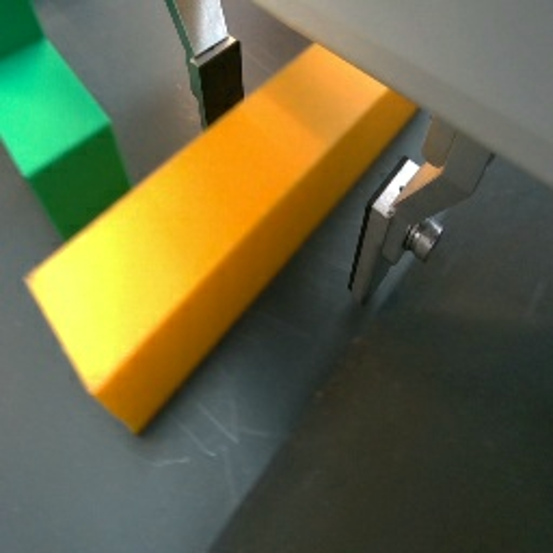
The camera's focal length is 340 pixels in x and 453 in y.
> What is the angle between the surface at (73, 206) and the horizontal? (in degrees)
90
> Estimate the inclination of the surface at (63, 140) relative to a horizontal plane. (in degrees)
1
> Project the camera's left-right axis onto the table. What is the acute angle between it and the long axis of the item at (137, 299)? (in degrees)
46
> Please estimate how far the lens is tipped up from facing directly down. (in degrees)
32
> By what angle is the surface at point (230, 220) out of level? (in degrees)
0
